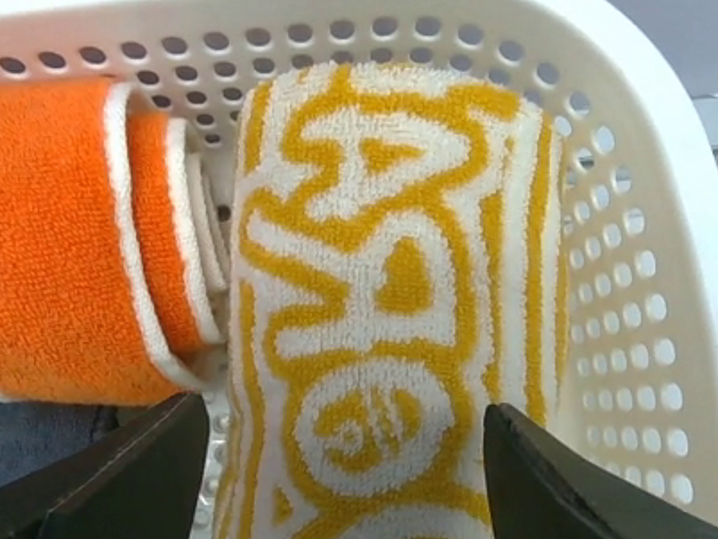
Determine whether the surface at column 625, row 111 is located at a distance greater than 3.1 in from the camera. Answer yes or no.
Yes
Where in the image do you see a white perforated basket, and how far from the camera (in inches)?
column 656, row 165, 6.6 in
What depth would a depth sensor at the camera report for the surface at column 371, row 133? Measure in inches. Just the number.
6.3
